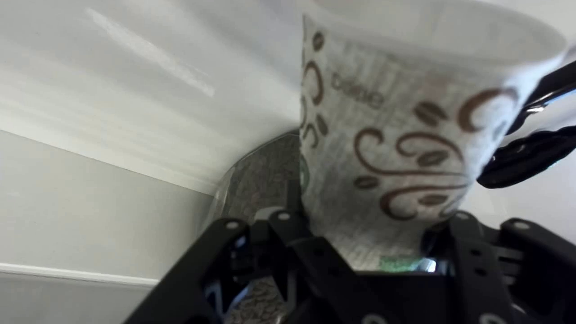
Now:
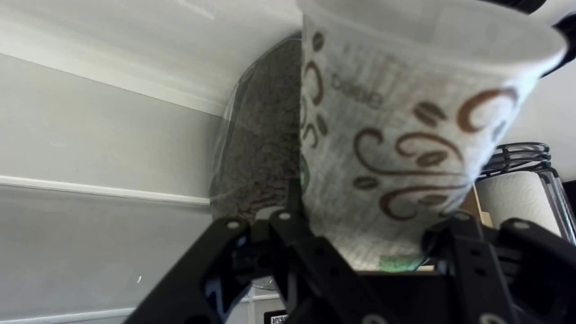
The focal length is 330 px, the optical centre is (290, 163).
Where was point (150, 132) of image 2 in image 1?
[136, 211]
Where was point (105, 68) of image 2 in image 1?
[101, 146]
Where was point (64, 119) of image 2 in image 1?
[49, 195]
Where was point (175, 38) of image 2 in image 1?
[179, 126]
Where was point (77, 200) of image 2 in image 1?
[47, 285]
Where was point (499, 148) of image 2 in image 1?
hidden
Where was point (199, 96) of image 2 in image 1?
[191, 175]
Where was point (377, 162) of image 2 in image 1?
moved
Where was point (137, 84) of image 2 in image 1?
[130, 162]
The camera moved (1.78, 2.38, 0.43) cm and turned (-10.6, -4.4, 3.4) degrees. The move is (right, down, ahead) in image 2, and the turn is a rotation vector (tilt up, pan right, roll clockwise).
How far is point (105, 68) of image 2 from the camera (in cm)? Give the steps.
Match in image 1: (101, 146)
Lens distortion: small
With the camera's turn undone = (101, 146) rotated by (10.6, 4.4, -3.4) degrees = (127, 96)
Disparity in y = 96 - 68 = 28 px
Pixels from centre = 96 - 163 = -67 px
Depth = (focal length * move down - pixels from centre * move ahead) / disparity = (330 * 2.38 - (-67) * 0.43) / 28 = (785.4 - (-28.81)) / 28 = 814.21 / 28 = 29.1 cm
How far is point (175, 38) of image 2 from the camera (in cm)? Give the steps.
Match in image 1: (179, 126)
Lens distortion: small
With the camera's turn undone = (179, 126) rotated by (10.6, 4.4, -3.4) degrees = (199, 70)
Disparity in y = 70 - 38 = 32 px
Pixels from centre = 70 - 163 = -93 px
Depth = (focal length * move down - pixels from centre * move ahead) / disparity = (330 * 2.38 - (-93) * 0.43) / 32 = (785.4 - (-39.99)) / 32 = 825.39 / 32 = 25.8 cm
